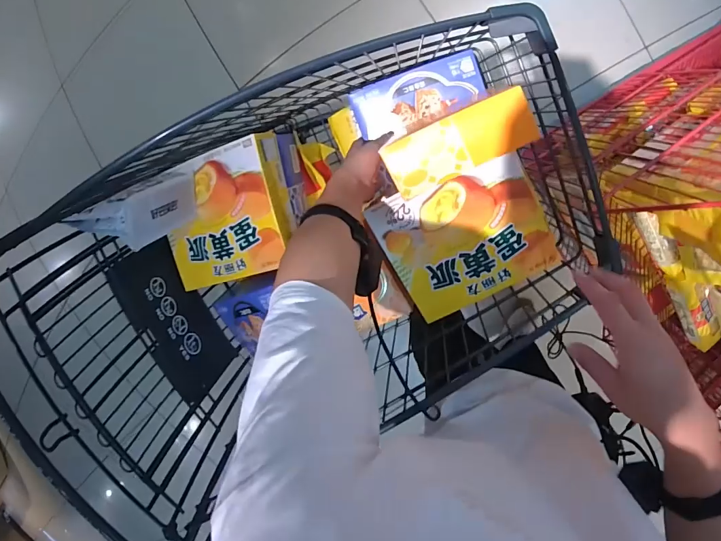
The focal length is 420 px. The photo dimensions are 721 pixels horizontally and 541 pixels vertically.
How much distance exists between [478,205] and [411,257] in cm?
12.6

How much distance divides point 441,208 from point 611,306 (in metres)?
0.311

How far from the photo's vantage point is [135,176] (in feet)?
1.905

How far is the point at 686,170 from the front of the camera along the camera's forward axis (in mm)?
443

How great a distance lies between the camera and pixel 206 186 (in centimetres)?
64.0

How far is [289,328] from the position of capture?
331 millimetres

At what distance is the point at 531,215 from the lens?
22.23 inches

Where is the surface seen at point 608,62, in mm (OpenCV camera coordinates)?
(763, -691, 1058)

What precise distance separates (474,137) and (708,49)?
1.133 meters

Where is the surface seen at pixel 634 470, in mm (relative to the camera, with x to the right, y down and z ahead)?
(248, 206, 309)

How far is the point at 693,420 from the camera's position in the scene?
9.66 inches

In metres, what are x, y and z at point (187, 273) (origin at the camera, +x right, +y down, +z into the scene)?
(-0.317, 0.009, 0.709)

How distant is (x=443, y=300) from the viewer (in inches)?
25.13

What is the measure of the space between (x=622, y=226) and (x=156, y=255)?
3.277 ft

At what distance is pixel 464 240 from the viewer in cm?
60.0

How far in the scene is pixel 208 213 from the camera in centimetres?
65.9
